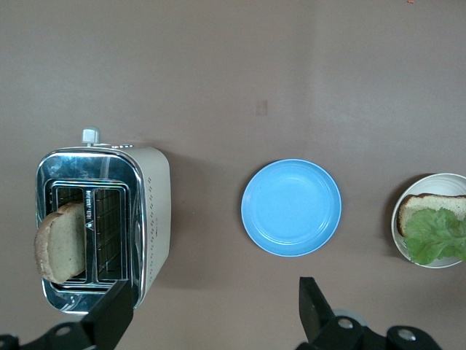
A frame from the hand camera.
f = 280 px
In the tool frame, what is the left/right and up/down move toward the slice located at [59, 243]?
22.5 centimetres left / 4.4 centimetres down
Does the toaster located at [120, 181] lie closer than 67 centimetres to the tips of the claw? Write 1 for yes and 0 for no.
1
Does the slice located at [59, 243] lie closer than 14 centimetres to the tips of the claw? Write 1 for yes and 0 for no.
0
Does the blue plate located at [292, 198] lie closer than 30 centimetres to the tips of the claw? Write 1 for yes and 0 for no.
0
